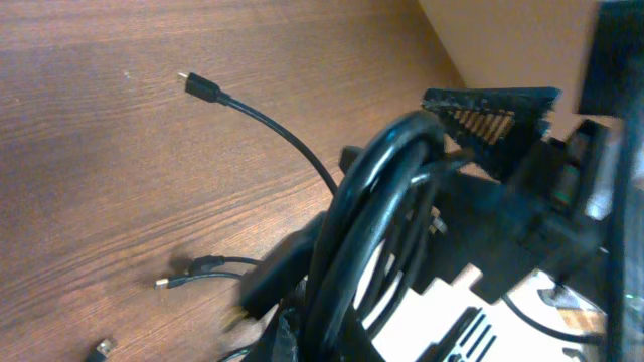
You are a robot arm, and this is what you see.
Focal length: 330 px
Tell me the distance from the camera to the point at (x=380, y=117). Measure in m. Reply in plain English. Close to 0.614 m.
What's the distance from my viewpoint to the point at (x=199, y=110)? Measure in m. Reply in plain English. The point at (x=199, y=110) sits about 0.439 m away.
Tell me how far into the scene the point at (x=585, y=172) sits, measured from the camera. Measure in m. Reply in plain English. Roughly 0.145 m.
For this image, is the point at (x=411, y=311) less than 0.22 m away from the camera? No.
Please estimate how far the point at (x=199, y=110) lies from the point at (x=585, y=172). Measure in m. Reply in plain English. The distance is about 0.419 m.
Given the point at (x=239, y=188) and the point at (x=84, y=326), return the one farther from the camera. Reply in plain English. The point at (x=239, y=188) is the more distant one.
